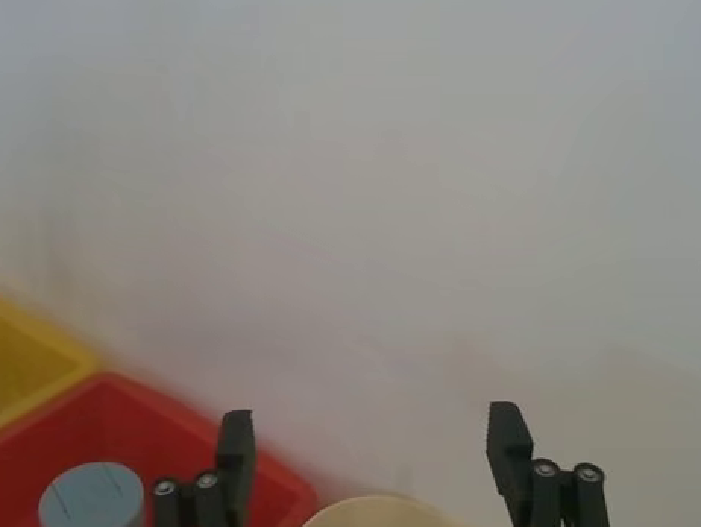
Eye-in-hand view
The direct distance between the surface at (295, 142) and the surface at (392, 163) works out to 6 cm.
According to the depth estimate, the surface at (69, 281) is 46 cm from the camera.
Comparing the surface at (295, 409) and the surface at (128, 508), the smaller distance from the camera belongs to the surface at (128, 508).
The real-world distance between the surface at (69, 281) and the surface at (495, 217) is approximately 34 cm.
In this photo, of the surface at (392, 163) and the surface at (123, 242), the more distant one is the surface at (123, 242).
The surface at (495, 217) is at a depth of 26 cm.
